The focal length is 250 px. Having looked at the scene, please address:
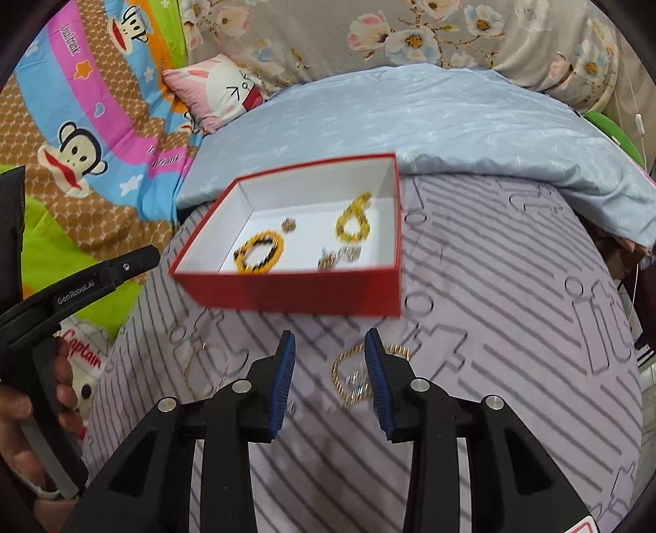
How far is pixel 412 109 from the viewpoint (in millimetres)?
450

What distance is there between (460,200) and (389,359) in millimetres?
270

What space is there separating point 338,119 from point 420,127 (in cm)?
19.4

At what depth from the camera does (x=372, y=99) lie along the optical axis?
558 mm

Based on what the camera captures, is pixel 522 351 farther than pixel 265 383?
Yes

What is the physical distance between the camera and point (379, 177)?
0.297m

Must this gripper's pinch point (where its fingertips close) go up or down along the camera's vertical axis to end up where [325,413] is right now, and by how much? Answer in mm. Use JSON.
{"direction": "down", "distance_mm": 69}

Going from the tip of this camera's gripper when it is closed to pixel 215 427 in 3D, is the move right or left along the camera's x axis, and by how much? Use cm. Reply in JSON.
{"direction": "left", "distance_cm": 3.3}

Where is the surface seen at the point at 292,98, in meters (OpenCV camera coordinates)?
(-0.138, -0.657, 0.769)

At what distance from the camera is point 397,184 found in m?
0.225

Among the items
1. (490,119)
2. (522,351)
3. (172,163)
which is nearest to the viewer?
(522,351)

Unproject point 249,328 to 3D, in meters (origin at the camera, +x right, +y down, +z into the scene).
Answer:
(-0.080, 0.052, 0.242)

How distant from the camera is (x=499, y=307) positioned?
0.612 feet

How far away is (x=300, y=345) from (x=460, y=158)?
12.73 inches

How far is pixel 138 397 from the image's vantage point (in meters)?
0.212

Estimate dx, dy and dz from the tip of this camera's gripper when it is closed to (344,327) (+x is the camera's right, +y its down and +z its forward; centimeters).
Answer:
(1.2, 0.8, 8.8)

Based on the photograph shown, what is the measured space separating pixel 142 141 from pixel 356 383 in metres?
0.769

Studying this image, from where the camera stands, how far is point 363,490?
0.429 feet

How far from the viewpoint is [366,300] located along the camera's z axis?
0.640 ft

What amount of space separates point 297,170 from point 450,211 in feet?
0.656

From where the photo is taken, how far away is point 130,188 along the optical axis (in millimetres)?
412

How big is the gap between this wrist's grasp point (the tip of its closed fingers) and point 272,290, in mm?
95

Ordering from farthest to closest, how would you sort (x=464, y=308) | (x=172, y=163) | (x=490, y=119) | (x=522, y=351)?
(x=172, y=163) > (x=490, y=119) > (x=464, y=308) > (x=522, y=351)

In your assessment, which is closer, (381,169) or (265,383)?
(265,383)

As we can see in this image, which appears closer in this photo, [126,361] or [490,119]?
[126,361]

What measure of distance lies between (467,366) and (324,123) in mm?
521

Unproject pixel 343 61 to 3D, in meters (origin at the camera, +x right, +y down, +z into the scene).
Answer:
(0.059, -0.879, 0.764)
